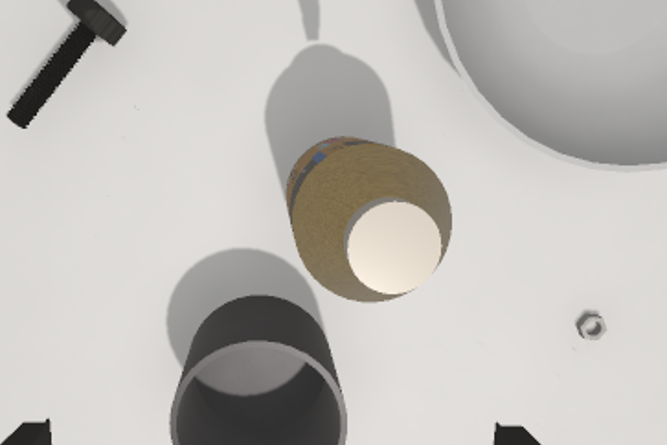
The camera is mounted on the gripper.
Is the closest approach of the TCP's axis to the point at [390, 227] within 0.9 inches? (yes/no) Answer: No
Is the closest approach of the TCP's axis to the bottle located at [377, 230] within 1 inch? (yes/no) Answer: No
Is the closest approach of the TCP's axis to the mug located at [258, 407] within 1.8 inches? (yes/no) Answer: No
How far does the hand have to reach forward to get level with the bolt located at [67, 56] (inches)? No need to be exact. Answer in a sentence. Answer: In the gripper's forward direction, the gap from the tips to the bolt located at [67, 56] measures 9 inches.
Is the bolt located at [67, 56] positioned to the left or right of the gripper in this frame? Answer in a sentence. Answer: Horizontally, the bolt located at [67, 56] is offset from the gripper to the left.
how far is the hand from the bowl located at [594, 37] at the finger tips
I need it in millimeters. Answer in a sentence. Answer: The Euclidean distance from the gripper fingertips to the bowl located at [594, 37] is 316 millimeters.
